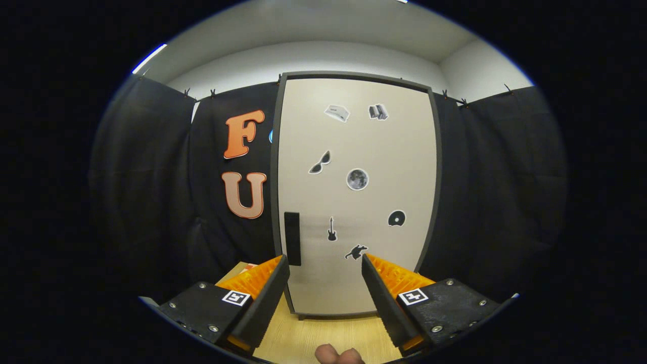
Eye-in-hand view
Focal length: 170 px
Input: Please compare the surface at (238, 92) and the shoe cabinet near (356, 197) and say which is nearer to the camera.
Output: the shoe cabinet near (356, 197)
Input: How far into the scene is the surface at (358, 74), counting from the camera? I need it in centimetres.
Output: 29.4 centimetres
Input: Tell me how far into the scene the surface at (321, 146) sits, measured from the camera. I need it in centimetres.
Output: 31.4 centimetres
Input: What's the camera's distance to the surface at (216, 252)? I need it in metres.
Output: 0.877 metres
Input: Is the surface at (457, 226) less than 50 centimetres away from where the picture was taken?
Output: no
